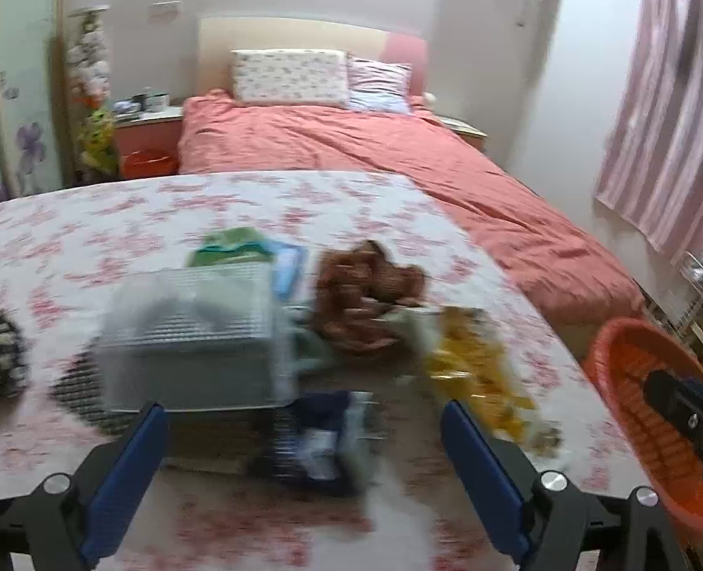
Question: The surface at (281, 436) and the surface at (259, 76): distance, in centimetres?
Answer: 209.5 cm or so.

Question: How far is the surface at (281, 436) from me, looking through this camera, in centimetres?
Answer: Depth: 15.3 cm.

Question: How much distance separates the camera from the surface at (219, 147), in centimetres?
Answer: Roughly 125.9 cm from the viewpoint.

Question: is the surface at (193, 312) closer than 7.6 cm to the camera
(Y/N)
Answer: N

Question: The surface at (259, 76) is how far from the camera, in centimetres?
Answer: It's 179.4 cm away.

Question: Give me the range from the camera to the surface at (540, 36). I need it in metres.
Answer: 2.325 m or so.

